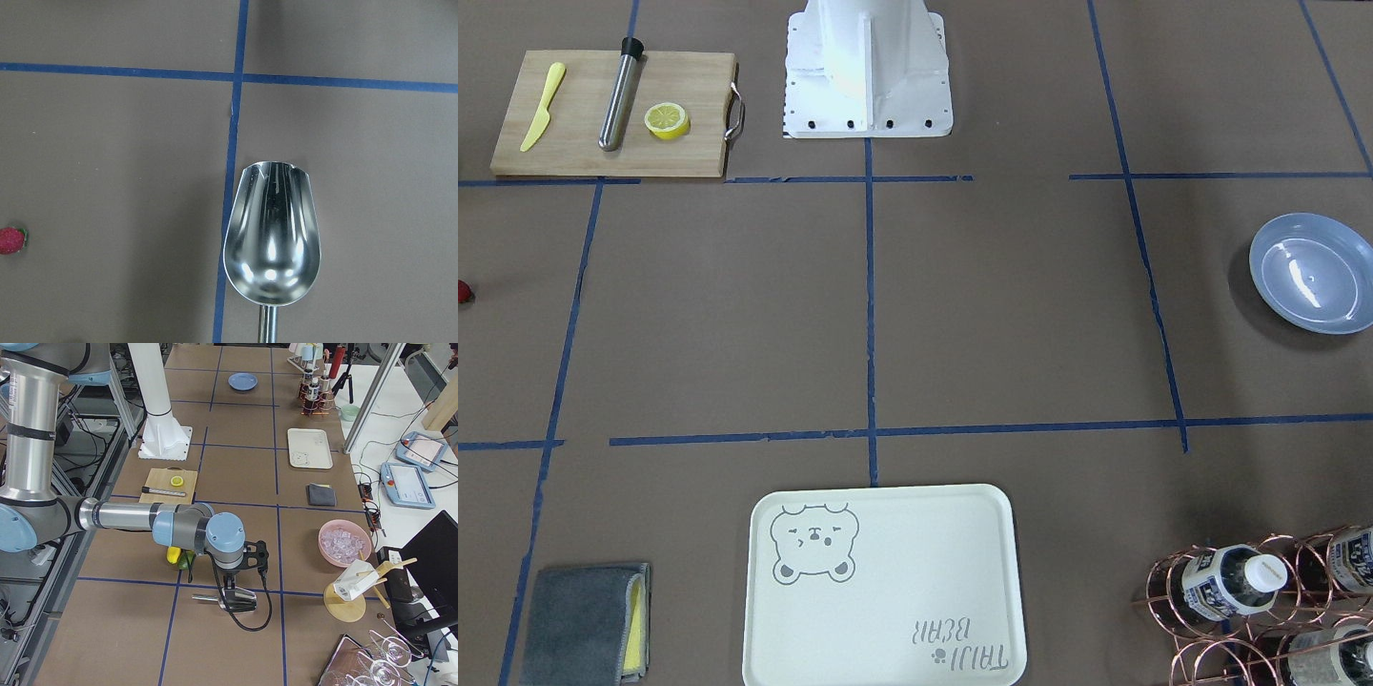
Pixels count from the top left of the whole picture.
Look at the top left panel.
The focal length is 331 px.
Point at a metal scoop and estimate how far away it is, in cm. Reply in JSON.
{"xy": [271, 233], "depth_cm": 35.1}
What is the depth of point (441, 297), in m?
0.355
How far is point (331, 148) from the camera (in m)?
0.369
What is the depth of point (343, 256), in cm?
36.5
